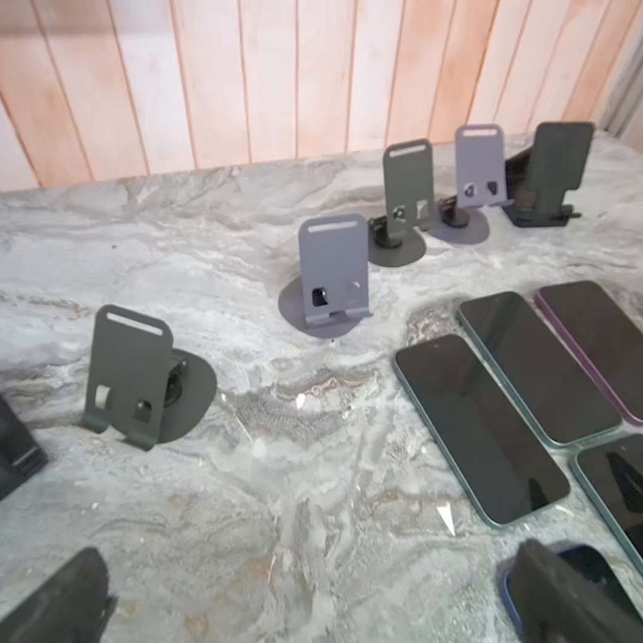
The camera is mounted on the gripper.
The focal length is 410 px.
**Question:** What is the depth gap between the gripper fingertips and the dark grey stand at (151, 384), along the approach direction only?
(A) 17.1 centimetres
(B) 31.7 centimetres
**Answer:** A

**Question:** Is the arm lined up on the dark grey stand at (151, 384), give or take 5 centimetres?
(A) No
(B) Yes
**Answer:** A

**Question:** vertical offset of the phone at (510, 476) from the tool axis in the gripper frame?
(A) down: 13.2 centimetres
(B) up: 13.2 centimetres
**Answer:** A

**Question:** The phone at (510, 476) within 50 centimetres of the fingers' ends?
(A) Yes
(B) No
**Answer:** A

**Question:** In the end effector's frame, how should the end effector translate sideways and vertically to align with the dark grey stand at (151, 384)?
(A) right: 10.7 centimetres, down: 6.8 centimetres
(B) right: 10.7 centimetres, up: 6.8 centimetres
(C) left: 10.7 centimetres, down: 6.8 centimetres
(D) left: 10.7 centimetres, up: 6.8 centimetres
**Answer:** C

